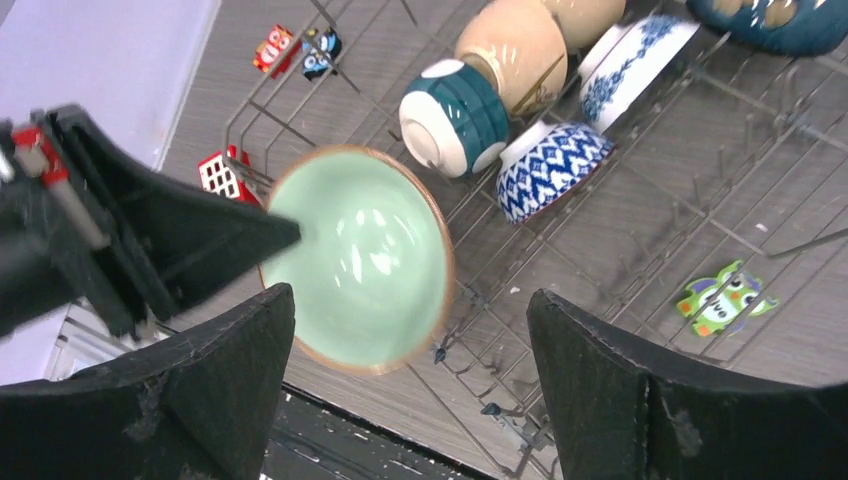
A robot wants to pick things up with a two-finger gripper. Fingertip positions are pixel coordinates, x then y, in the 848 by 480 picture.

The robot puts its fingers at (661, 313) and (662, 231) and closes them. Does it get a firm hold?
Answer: No

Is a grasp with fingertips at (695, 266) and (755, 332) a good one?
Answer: Yes

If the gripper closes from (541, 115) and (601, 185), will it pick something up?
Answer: Yes

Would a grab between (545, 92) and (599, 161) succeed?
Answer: No

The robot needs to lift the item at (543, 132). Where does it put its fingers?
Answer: [[519, 130], [579, 207]]

